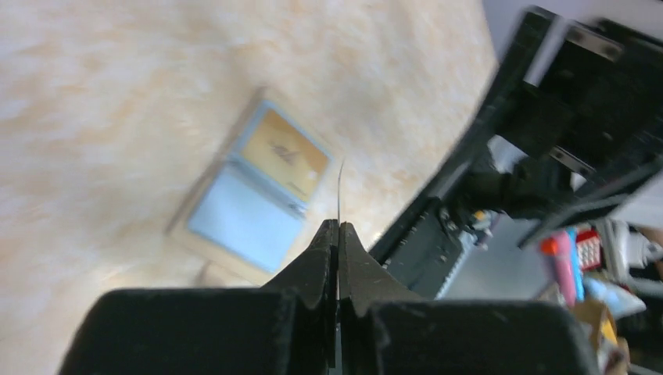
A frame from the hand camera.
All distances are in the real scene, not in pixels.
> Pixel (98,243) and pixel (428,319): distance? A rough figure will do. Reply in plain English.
distance from pixel (98,243) to pixel (428,319) is roughly 0.26 m
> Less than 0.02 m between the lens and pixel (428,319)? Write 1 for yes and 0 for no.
0
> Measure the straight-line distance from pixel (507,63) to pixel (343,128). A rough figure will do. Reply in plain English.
Measured in 3D, the distance from pixel (507,63) to pixel (343,128) is 0.19 m.
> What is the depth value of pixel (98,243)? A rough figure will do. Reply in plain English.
The range from the camera to pixel (98,243) is 0.23 m.
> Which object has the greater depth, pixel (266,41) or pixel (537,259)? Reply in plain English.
For pixel (266,41) versus pixel (537,259), the deeper object is pixel (537,259).
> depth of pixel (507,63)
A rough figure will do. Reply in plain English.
The camera is separated from pixel (507,63) by 0.22 m.
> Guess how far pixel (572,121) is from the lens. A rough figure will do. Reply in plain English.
In this image, the depth of pixel (572,121) is roughly 0.23 m.
